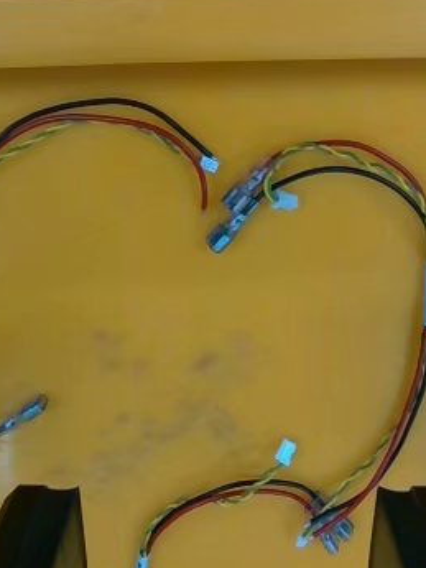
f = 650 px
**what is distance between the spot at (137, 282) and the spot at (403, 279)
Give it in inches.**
About 3.7 inches apart.

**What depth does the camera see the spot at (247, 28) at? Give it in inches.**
Close to 5.2 inches.

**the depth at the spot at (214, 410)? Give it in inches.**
Roughly 10.0 inches.

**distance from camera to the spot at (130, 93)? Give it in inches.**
Depth: 7.9 inches.

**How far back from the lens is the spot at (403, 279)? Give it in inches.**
The camera is 9.1 inches from the spot at (403, 279).

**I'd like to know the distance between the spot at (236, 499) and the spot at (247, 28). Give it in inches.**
That's roughly 7.7 inches.

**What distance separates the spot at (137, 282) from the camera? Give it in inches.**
9.1 inches from the camera.

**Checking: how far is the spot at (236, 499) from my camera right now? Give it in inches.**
It's 10.7 inches away.

